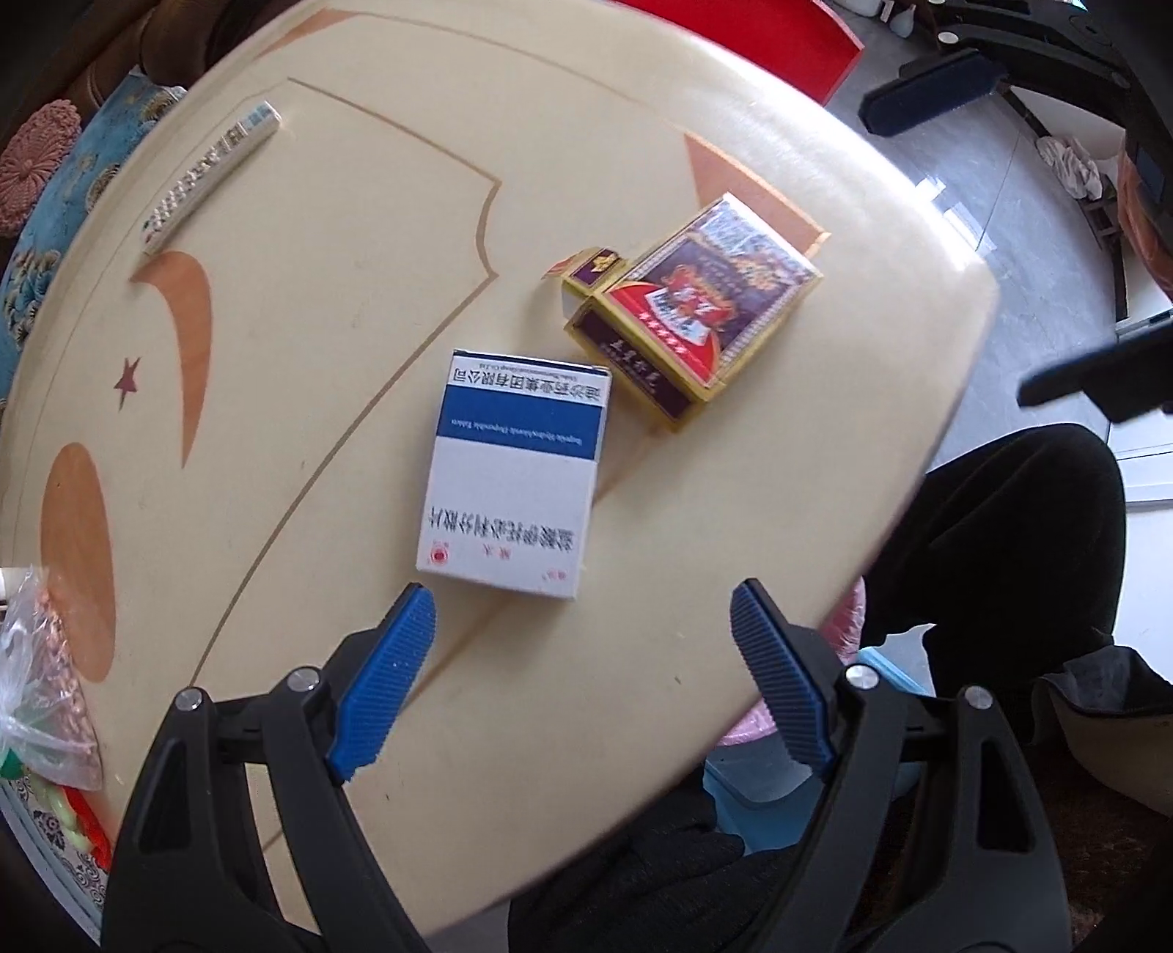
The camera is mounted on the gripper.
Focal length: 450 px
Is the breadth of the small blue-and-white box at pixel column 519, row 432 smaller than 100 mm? yes
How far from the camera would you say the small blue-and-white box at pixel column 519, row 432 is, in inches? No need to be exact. It's 6 in away.
